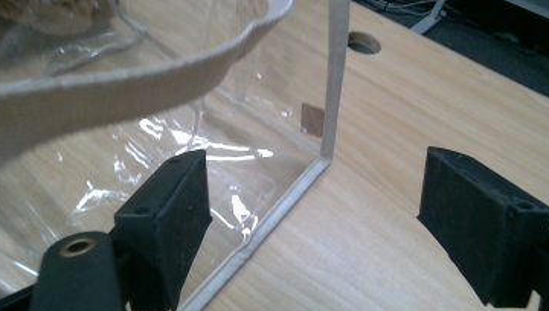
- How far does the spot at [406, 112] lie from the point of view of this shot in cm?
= 33.6
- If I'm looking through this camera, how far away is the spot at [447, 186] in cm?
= 8.6
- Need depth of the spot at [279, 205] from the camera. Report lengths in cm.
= 25.2
